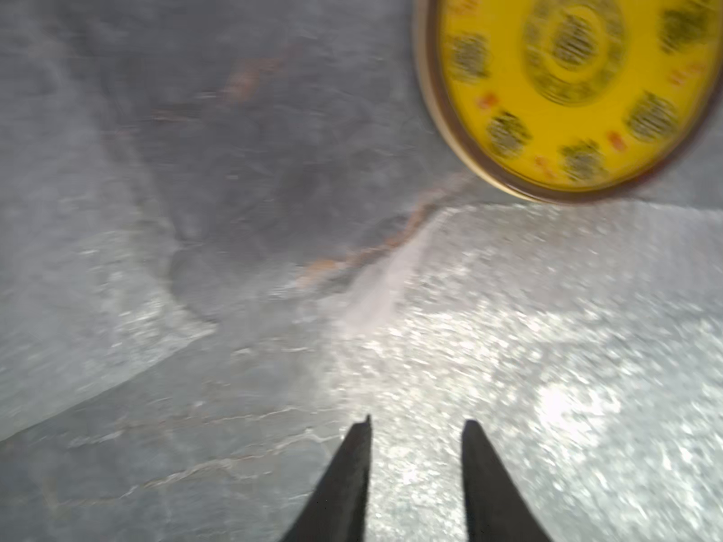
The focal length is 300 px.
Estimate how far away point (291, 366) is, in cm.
18.8
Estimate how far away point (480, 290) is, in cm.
18.9
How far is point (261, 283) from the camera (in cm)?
17.9
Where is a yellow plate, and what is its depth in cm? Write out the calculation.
Pixel: (568, 91)
Opposite edges: (426, 100), (713, 100)
Apparent size = 713 - 426 = 287 px
Real size ≈ 14.6 cm
Distance from the camera = focal length × real size / apparent size = 300 × 14.6 / 287 = 15.3 cm
